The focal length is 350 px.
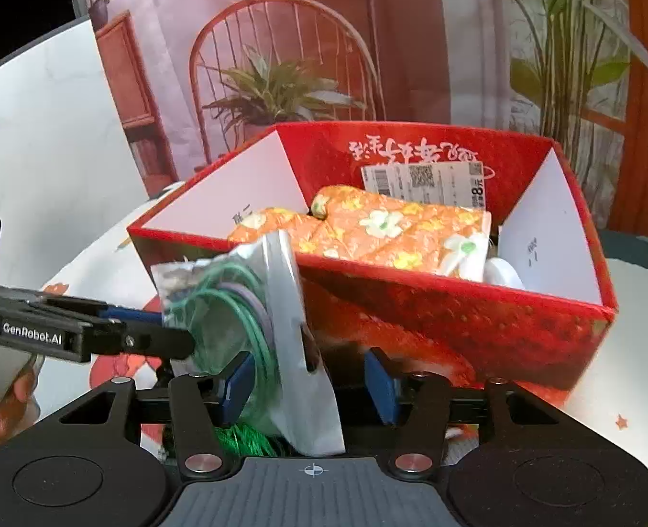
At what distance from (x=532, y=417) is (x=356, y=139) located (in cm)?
33.6

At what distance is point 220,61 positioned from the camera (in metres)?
0.599

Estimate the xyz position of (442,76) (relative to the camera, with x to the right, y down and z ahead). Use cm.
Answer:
(17.7, -27.7, 46.1)

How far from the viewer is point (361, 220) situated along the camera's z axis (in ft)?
0.999

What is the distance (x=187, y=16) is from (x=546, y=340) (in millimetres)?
770

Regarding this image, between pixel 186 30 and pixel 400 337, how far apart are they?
723 millimetres

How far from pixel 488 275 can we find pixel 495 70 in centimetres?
35.8

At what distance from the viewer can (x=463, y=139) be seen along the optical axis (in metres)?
0.311

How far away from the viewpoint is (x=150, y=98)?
0.730 m

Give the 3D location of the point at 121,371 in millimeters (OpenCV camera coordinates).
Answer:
(-184, 98, 280)

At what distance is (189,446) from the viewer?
0.059 m

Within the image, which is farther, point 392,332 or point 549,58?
point 549,58

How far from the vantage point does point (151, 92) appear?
719mm

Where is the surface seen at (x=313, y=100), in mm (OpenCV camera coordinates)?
(-15, -282, 580)

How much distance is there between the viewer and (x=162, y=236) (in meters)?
0.219

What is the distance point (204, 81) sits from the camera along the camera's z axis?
2.113 ft

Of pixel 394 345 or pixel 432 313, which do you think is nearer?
pixel 432 313

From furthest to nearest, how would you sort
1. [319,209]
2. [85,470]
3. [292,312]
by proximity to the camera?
[319,209]
[292,312]
[85,470]

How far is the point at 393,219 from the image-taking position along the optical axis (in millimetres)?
298

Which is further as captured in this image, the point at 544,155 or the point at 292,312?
the point at 544,155

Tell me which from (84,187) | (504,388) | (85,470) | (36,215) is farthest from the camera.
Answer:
(84,187)

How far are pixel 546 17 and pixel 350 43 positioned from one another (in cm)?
30.4
